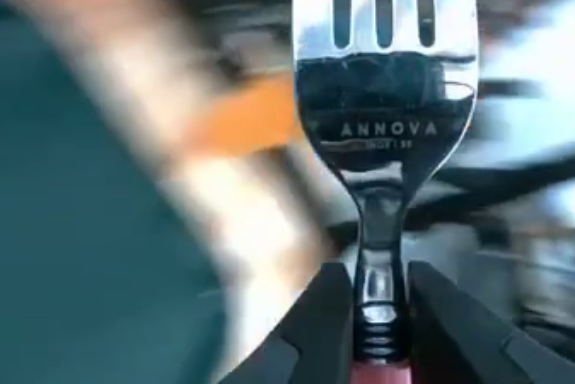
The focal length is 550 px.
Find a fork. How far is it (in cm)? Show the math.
Location: (386, 96)
Endpoints: (301, 122), (468, 122)
Size in pixels = 468 - 301 = 167 px
Physical size: about 3.0 cm
Distance = focal length * physical size / size in pixels = 550 * 3.0 / 167 = 9.9 cm
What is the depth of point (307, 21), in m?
0.099
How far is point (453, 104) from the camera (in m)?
0.097
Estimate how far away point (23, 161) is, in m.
0.403
